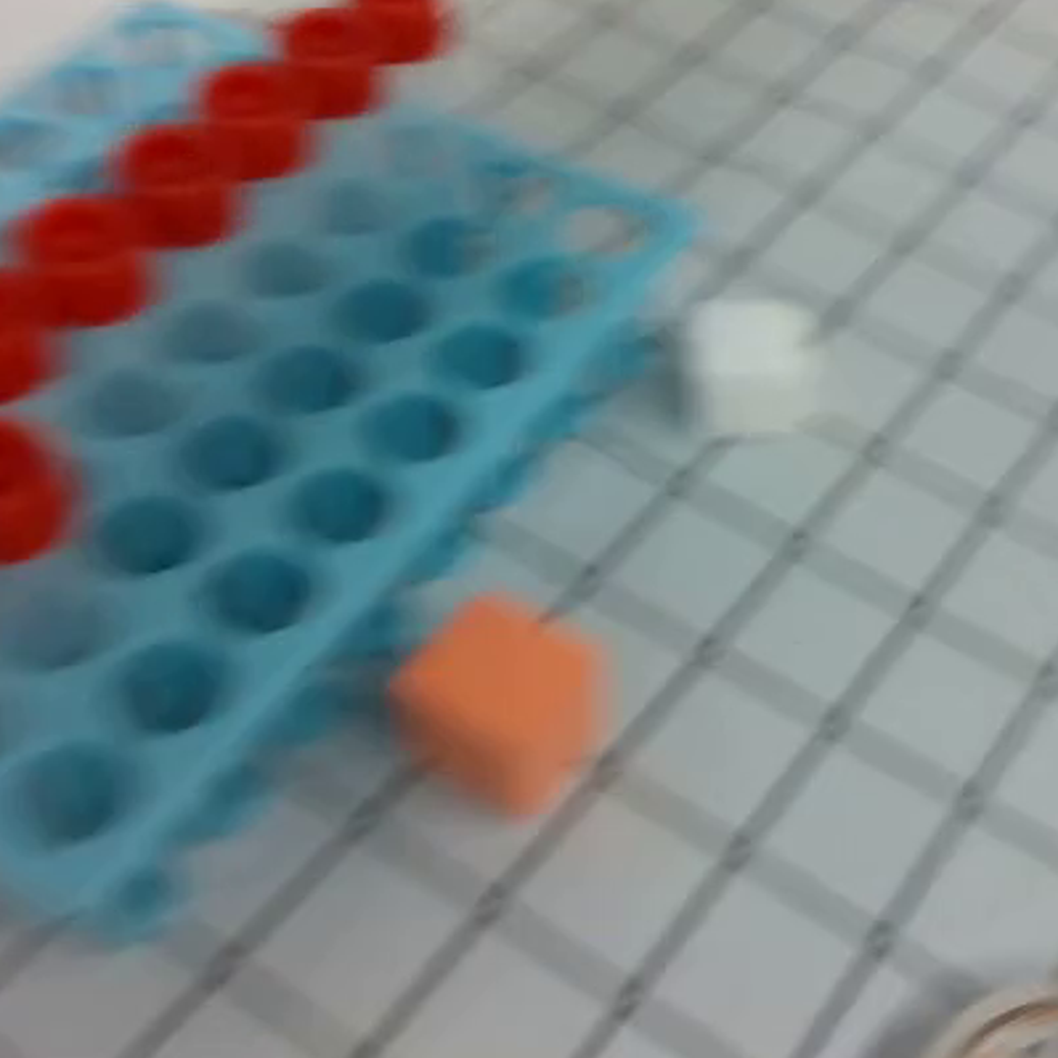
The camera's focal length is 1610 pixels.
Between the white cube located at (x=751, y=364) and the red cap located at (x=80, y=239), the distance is 7.5 in.
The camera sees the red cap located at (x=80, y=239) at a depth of 15.3 in.
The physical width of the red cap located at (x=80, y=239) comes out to 1.0 in.
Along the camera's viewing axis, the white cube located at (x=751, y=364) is 19.2 in out.
